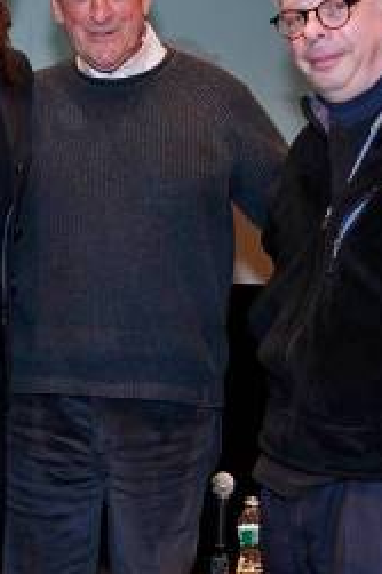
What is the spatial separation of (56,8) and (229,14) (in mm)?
2000

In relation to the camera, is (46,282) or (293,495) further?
(46,282)

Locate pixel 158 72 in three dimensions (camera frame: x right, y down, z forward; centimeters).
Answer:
(-5, -34, 222)

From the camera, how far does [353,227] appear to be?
1712 mm

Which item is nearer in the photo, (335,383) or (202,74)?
(335,383)

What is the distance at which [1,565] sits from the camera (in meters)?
2.18

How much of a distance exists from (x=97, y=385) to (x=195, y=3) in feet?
7.32

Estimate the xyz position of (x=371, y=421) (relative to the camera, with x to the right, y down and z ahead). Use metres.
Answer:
(0.23, 0.17, 1.69)

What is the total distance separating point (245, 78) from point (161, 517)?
2260mm

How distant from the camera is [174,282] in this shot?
217 cm

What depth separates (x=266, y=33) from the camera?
13.7 ft

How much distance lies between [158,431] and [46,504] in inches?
8.6

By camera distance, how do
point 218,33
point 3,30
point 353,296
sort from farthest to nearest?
point 218,33 > point 3,30 > point 353,296

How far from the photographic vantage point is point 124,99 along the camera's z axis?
220 cm

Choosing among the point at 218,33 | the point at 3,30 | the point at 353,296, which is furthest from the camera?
the point at 218,33

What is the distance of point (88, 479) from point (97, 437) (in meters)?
0.07

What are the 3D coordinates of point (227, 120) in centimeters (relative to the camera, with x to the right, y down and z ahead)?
(6, -27, 224)

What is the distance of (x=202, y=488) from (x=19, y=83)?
28.4 inches

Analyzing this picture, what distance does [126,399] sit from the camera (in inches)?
84.1

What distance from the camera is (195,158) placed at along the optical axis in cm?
218

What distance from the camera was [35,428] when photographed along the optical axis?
216cm

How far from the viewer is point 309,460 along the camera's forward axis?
5.78 feet

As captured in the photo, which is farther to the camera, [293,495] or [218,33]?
[218,33]
